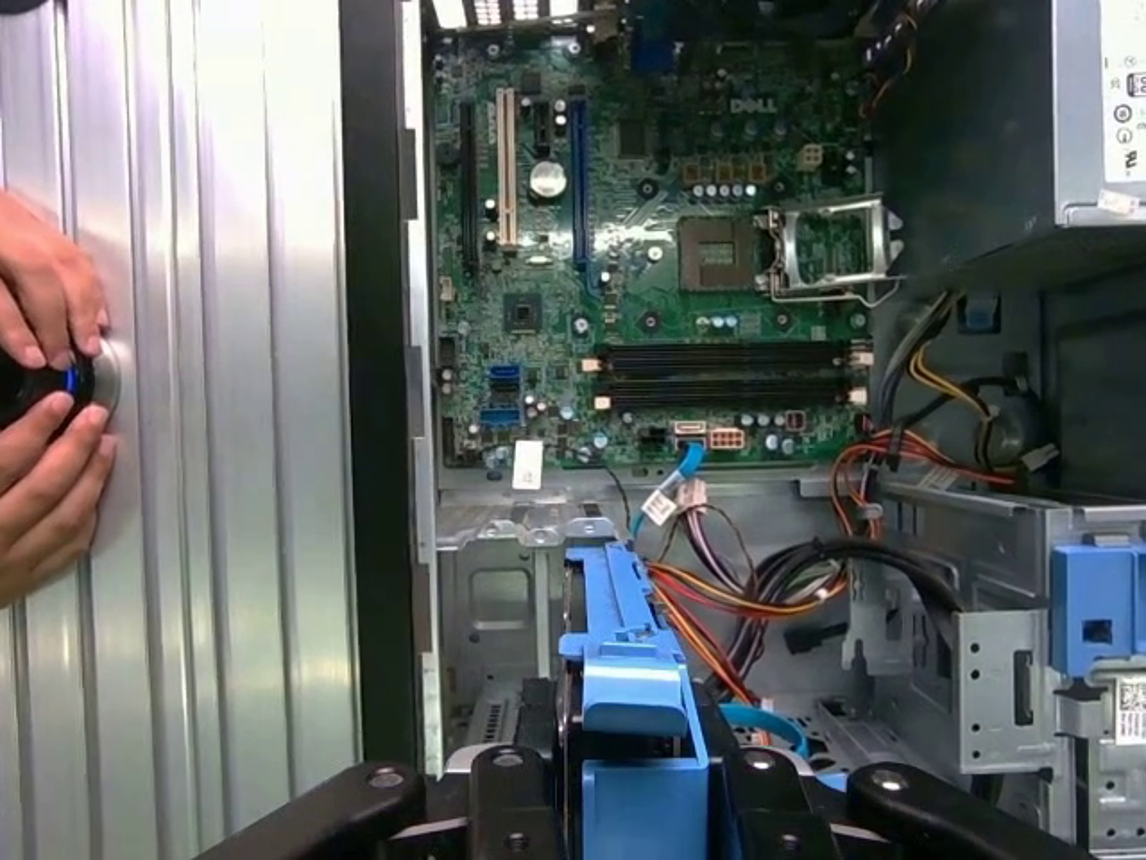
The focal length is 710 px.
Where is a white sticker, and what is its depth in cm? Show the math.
Pixel: (527, 448)
Edge pixels: (526, 488), (530, 441)
Size in the image = sqrt((530 - 526)^2 + (488 - 441)^2) = 47 px
True size: about 2.3 cm
Depth = focal length * true size / size in the image = 710 * 2.3 / 47 = 34.7 cm
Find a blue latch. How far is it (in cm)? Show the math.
Pixel: (1096, 581)
Edge pixels: (1097, 547), (1097, 658)
Size in the image = 658 - 547 = 111 px
True size: about 4.0 cm
Depth = focal length * true size / size in the image = 710 * 4.0 / 111 = 25.6 cm
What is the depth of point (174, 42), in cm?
40.6
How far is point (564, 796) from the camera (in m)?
0.122
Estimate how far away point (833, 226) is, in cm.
39.8
